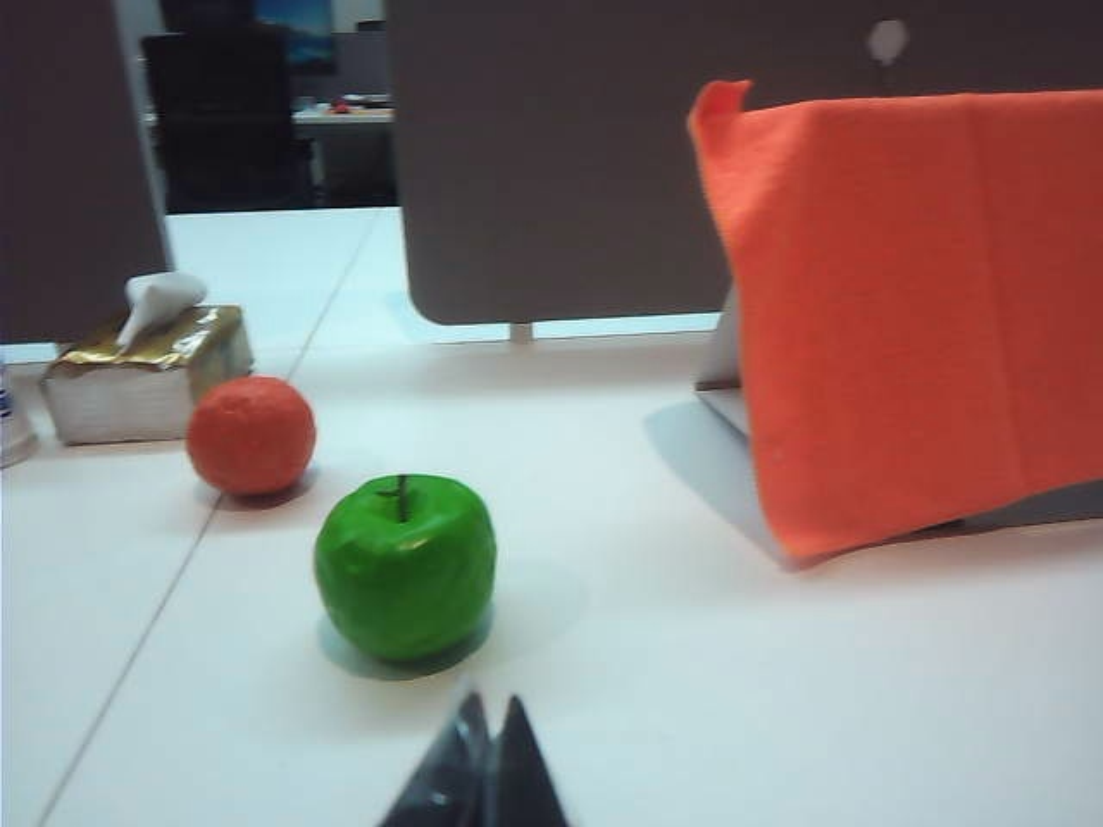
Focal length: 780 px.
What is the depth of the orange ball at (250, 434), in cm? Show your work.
Physical size ≈ 7.2 cm
Opposite edges: (243, 375), (259, 496)
Size in the image = √((259 - 243)² + (496 - 375)²) = 122 px
Depth = focal length × physical size / size in the image = 780 × 7.2 / 122 = 46.0 cm
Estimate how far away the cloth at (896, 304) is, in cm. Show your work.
Physical size ≈ 22.9 cm
Opposite edges: (896, 99), (896, 534)
Size in the image = 534 - 99 = 435 px
Depth = focal length × physical size / size in the image = 780 × 22.9 / 435 = 41.1 cm
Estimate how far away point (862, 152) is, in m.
0.399
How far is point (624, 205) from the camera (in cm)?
68.7
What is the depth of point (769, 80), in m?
0.656
